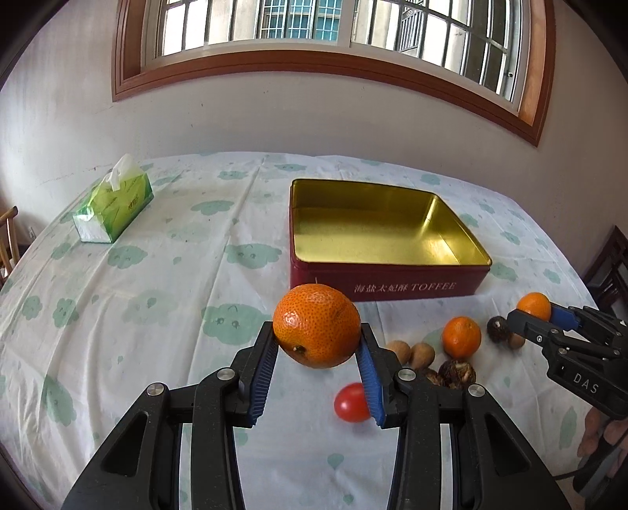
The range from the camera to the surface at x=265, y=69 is 0.484 meters.
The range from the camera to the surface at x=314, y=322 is 0.097 meters.
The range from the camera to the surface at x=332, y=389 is 0.172 meters.
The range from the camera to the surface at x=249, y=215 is 0.336 meters.
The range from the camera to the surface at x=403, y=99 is 0.540 meters.
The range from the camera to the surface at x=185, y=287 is 0.229 meters.
